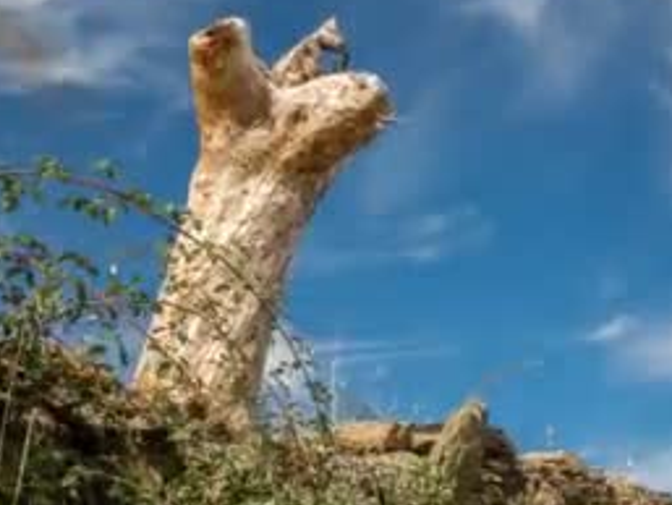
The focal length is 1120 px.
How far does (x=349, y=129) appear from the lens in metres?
7.41

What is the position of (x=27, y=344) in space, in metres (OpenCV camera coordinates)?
(-1.08, 0.32, 3.99)

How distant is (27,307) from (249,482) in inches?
45.0

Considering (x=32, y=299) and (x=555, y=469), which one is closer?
(x=32, y=299)

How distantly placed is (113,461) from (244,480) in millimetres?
533

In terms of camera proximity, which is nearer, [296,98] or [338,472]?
[338,472]

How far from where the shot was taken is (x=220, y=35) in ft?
24.2

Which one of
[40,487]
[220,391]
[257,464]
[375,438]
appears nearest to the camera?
[40,487]

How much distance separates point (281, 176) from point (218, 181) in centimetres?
43

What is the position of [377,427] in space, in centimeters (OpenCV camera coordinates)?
(26, 107, 681)

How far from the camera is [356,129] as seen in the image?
746 centimetres

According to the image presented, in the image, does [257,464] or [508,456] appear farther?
[508,456]

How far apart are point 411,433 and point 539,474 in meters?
1.03

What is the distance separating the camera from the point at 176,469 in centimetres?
480

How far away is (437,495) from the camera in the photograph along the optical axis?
5.19 m

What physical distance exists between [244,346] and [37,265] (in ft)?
8.51

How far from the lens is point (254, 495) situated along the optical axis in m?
4.47

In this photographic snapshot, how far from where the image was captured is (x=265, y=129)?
7466 millimetres

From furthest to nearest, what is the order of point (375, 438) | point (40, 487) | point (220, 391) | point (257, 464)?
point (375, 438)
point (220, 391)
point (257, 464)
point (40, 487)

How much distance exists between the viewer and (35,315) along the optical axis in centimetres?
400

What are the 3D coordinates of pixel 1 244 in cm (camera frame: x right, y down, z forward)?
(-116, -3, 399)

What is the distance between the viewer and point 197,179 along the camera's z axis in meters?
7.64

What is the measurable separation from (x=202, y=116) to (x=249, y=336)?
182 centimetres
